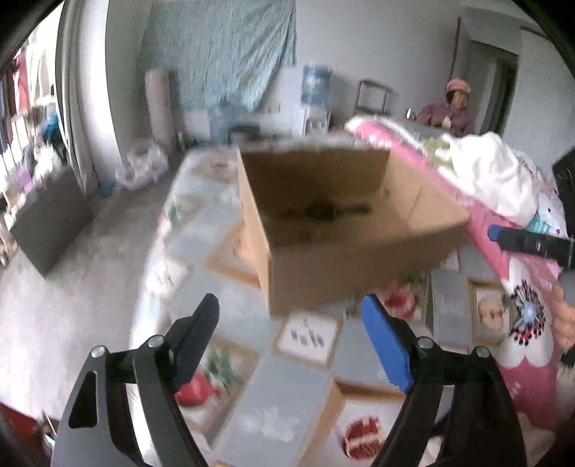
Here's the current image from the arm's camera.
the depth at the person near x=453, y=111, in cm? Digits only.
113.7
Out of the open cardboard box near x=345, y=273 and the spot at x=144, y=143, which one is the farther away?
spot at x=144, y=143
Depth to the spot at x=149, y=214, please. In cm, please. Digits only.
106.4
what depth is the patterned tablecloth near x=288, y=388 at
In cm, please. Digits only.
19.6
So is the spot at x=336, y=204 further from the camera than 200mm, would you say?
Yes
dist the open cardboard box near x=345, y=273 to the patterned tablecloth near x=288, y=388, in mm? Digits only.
137
